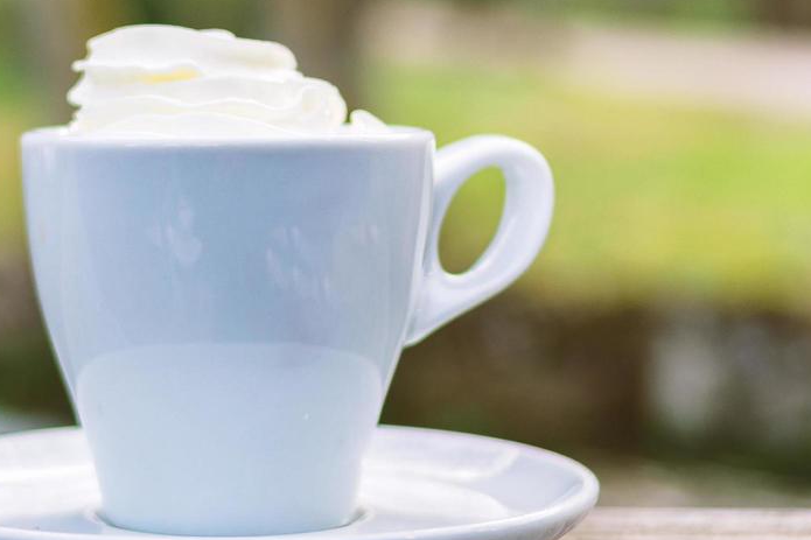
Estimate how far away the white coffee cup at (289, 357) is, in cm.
54.4
